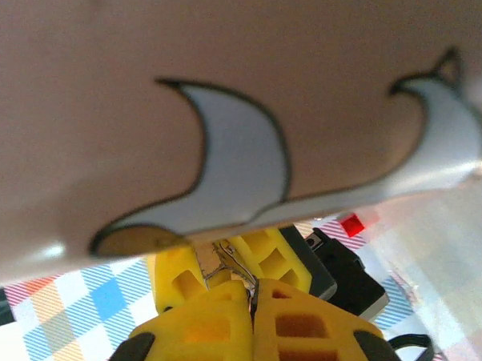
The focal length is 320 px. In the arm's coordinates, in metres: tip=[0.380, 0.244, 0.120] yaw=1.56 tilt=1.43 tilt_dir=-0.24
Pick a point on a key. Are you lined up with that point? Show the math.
Key: at (235, 266)
Going straight down, the gripper lands: right of the picture
Error right in the picture ≈ -0.004 m
Error up in the picture ≈ -0.017 m
Picture right, in the arm's axes = (cos(yaw), sin(yaw)) = (cos(1.56), sin(1.56)) = (0.011, 1.000)
Picture up, in the arm's axes = (-sin(yaw), cos(yaw)) = (-1.000, 0.011)
Move = error right × picture right + error up × picture up = -0.004 × (0.011, 1.000) + (-0.017) × (-1.000, 0.011) = (0.017, -0.004) m
Target = tip + move = (0.380, 0.244) + (0.017, -0.004) = (0.397, 0.240) m
Distance to move = √(0.017² + (-0.004)²) = 0.017 m
Lined up (within 0.02 m)? 0.017 < 0.02, so yes
